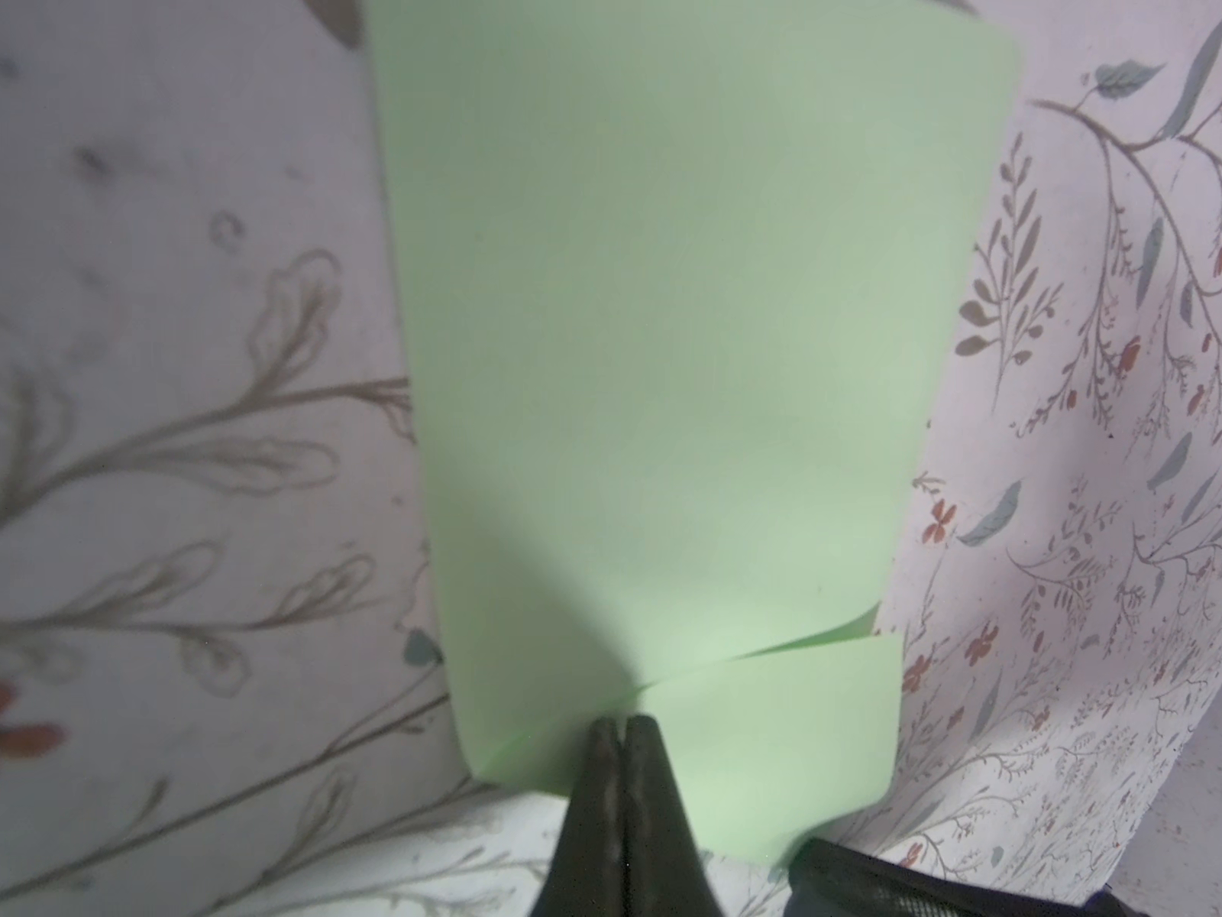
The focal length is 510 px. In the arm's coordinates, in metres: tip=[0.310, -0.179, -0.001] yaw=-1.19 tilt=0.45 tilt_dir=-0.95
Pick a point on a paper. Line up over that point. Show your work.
Paper: pixel (687, 189)
Going straight down, the gripper lands at: (614, 733)
Error right in the image ≈ 0.012 m
Error up in the image ≈ 0.088 m
Image right, in the arm's axes = (cos(yaw), sin(yaw)) = (cos(-1.19), sin(-1.19)) = (0.372, -0.928)
Image up, in the arm's axes = (-sin(yaw), cos(yaw)) = (0.928, 0.372)
Move = error right × image right + error up × image up = 0.012 × (0.372, -0.928) + 0.088 × (0.928, 0.372) = (0.086, 0.022) m
Goal = tip + move = (0.310, -0.179) + (0.086, 0.022) = (0.396, -0.157) m
Distance to move = √(0.086² + 0.022²) = 0.089 m
Lined up to begin with (within 0.02 m)? 0.089 ≥ 0.02, so no
